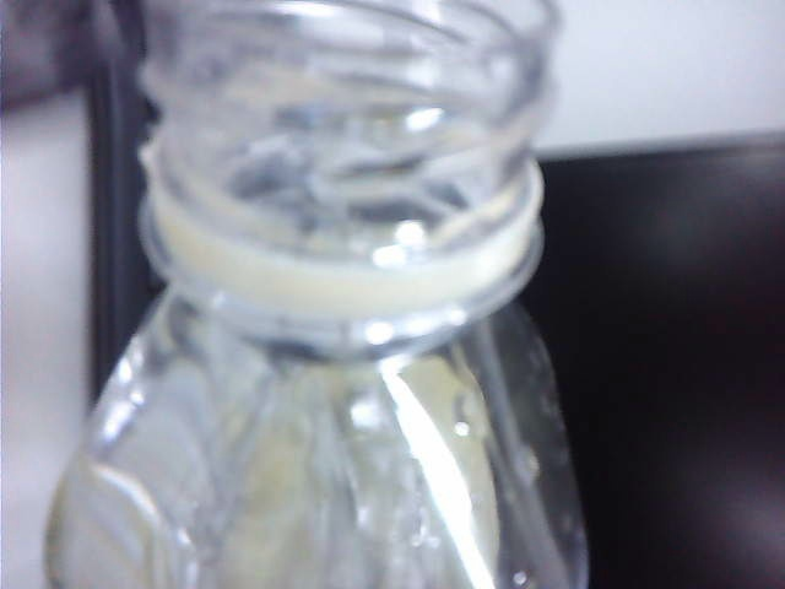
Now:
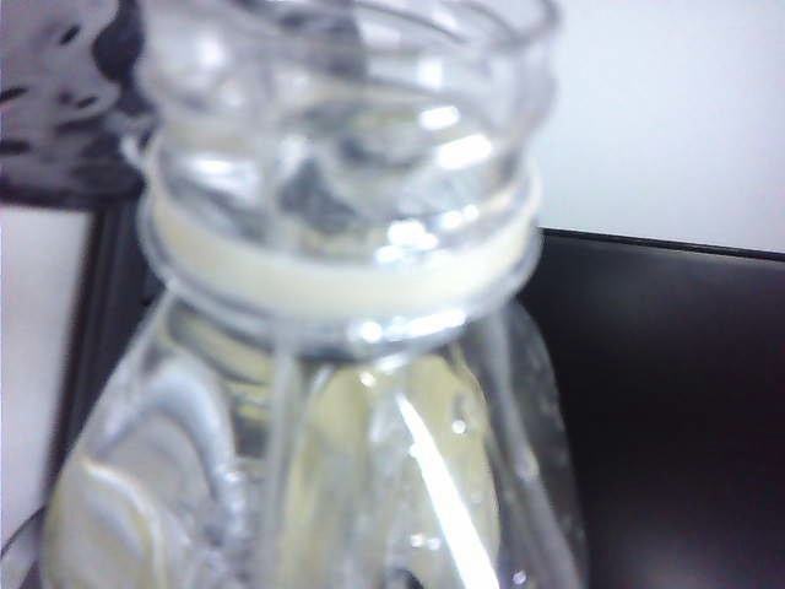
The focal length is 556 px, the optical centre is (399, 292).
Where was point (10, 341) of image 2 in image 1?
[25, 362]
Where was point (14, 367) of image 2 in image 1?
[33, 387]
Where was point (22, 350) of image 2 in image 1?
[39, 369]
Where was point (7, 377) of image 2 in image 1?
[29, 397]
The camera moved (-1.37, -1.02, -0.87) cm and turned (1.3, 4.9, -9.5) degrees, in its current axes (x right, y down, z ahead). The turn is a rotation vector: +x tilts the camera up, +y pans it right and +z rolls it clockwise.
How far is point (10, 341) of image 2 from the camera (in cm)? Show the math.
In image 1: (25, 362)
Lens distortion: small
With the camera's turn undone = (25, 362) rotated by (-1.3, -4.9, 9.5) degrees = (-57, 309)
Shift in x = -57 - 10 = -67 px
Pixels from centre = -57 - 399 = -456 px
Depth = (focal length * move right - pixels from centre * move ahead) / shift = (556 * (-1.37) - (-456) * (-0.87)) / (-67) = (-761.72 - 396.72) / (-67) = -1158.44 / (-67) = 17.3 cm
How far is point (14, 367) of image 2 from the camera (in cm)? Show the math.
In image 1: (33, 387)
Lens distortion: small
With the camera's turn undone = (33, 387) rotated by (-1.3, -4.9, 9.5) degrees = (-53, 336)
Shift in x = -53 - 14 = -67 px
Pixels from centre = -53 - 399 = -452 px
Depth = (focal length * move right - pixels from centre * move ahead) / shift = (556 * (-1.37) - (-452) * (-0.87)) / (-67) = (-761.72 - 393.24) / (-67) = -1154.96 / (-67) = 17.2 cm
